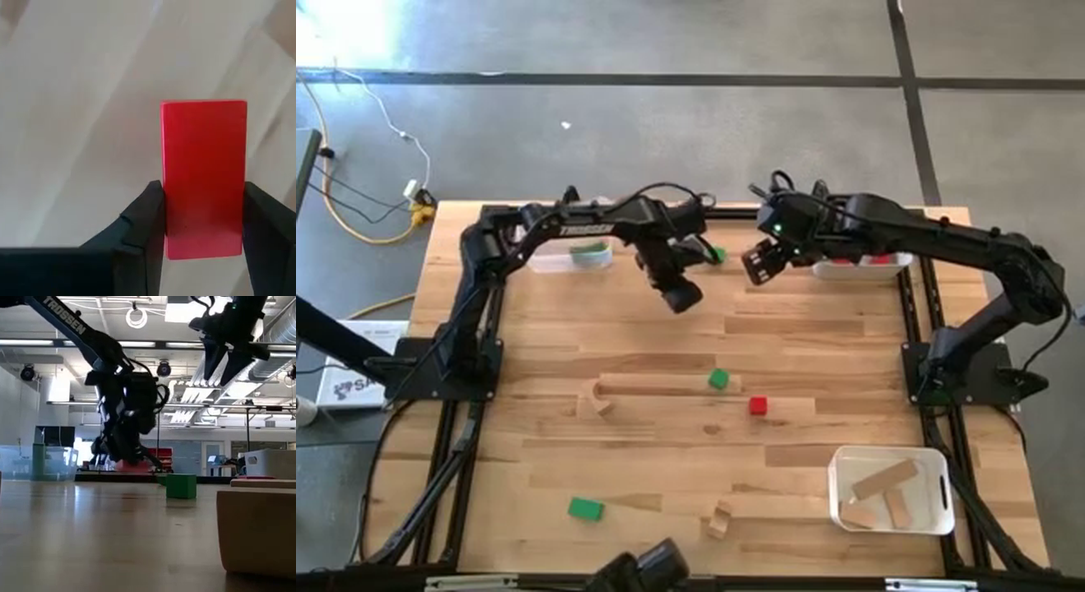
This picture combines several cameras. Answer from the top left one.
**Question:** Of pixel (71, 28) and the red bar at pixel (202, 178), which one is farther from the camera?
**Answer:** pixel (71, 28)

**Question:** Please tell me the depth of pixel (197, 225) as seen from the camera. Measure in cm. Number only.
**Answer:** 9.4

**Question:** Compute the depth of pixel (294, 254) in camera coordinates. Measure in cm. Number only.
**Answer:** 5.8

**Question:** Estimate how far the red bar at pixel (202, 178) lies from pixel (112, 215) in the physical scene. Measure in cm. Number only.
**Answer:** 6.5

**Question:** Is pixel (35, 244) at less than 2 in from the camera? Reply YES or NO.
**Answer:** NO.

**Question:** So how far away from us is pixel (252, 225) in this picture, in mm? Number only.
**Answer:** 81

